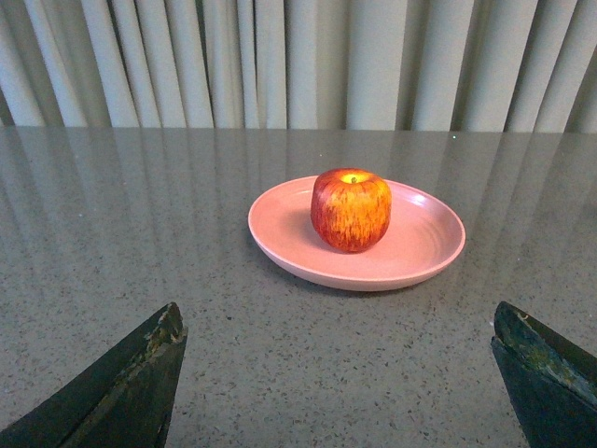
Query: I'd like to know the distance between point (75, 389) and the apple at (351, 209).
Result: About 24.8 cm.
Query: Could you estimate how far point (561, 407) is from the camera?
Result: About 7.6 cm.
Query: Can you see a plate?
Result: Yes.
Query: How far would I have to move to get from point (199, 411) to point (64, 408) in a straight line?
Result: About 15.7 cm.
